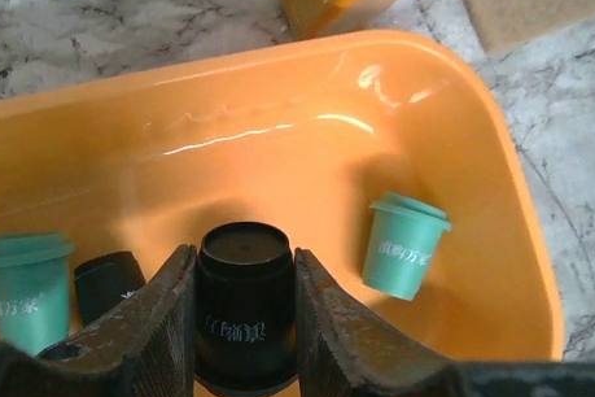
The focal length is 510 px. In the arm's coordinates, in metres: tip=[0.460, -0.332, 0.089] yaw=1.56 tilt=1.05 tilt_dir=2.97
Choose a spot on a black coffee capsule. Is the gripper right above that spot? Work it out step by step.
Black coffee capsule: at (245, 309)
Where the gripper would land: (233, 258)
Error right in the picture ~ -0.002 m
Error up in the picture ~ -0.013 m
Picture right, in the arm's axes = (cos(yaw), sin(yaw)) = (cos(1.56), sin(1.56)) = (0.011, 1.000)
Picture up, in the arm's axes = (-sin(yaw), cos(yaw)) = (-1.000, 0.011)
Move = error right * picture right + error up * picture up = -0.002 * (0.011, 1.000) + (-0.013) * (-1.000, 0.011) = (0.013, -0.002) m
New position = tip + move = (0.460, -0.332) + (0.013, -0.002) = (0.473, -0.334) m
Distance to move = sqrt(0.013**2 + (-0.002)**2) = 0.013 m
Lined up (within 0.02 m)? 0.013 < 0.02, so yes
